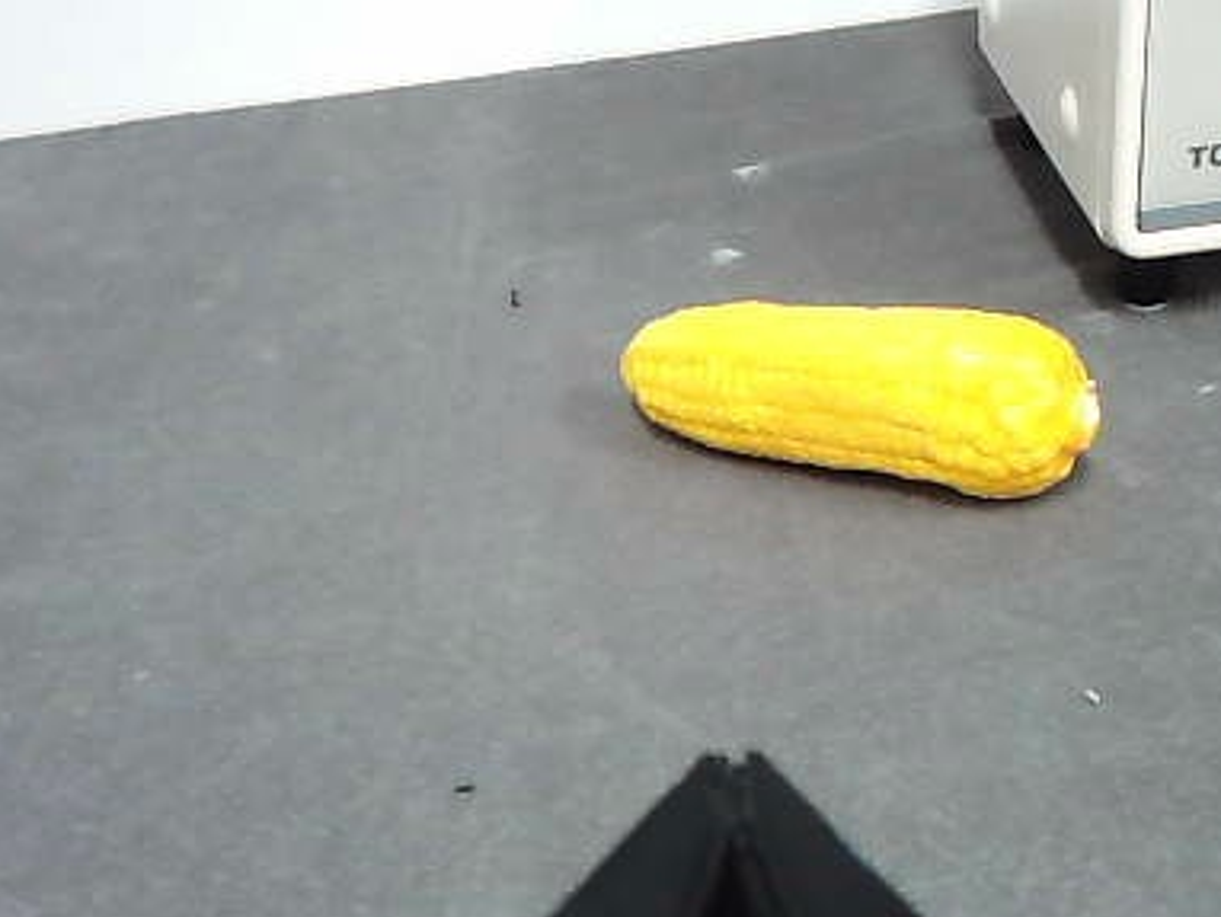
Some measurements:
### Planning a pinch grasp on the yellow-orange ridged elongated vegetable: how wide is it? Roughly is fine.
Close to 4 centimeters.

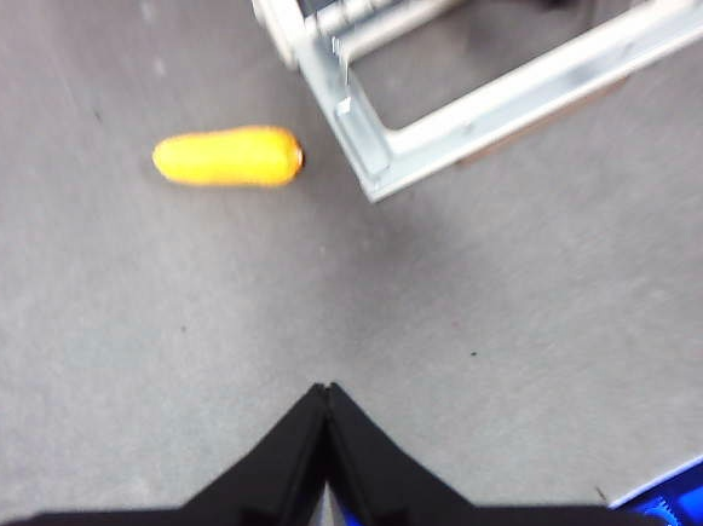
### Planning a pinch grasp on the yellow-orange ridged vegetable: how wide is it? Roughly is fine.
Close to 5 centimeters.

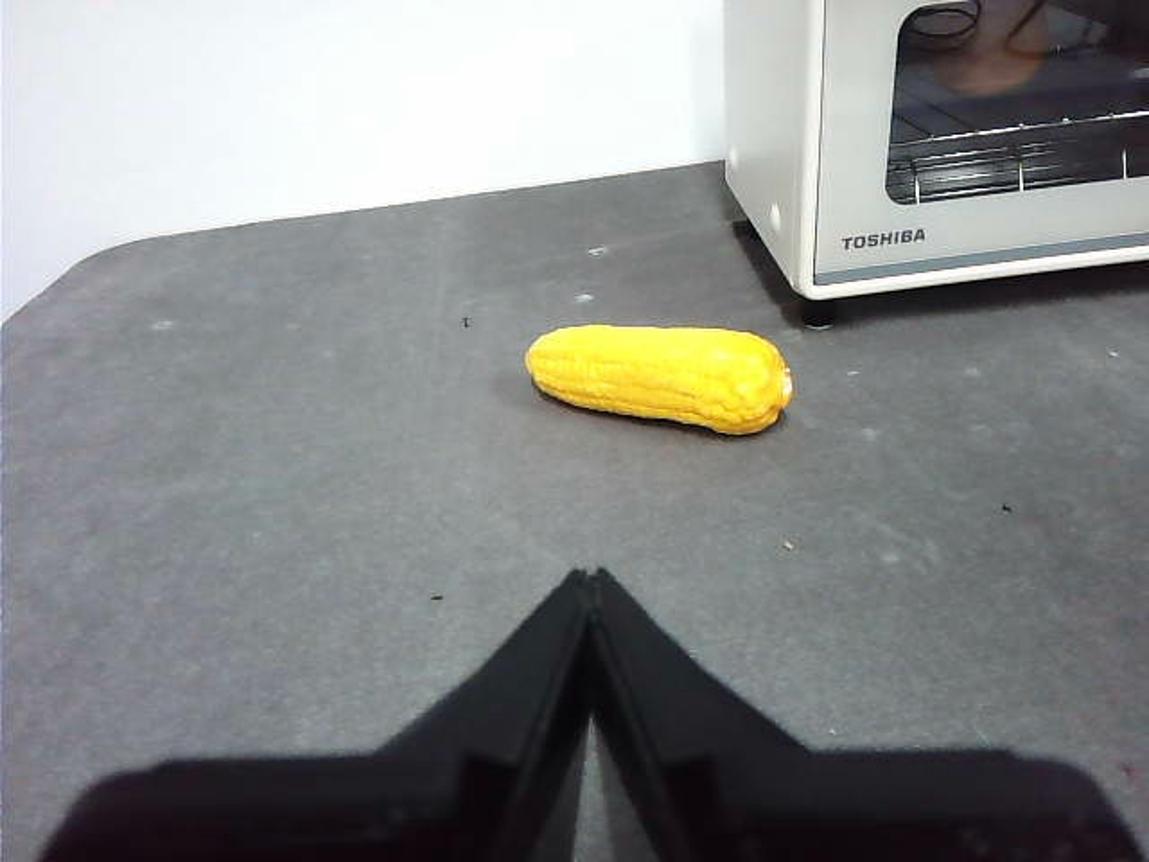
### Planning a pinch grasp on the yellow ridged vegetable: how wide is it? Roughly is fine.
Close to 4 centimeters.

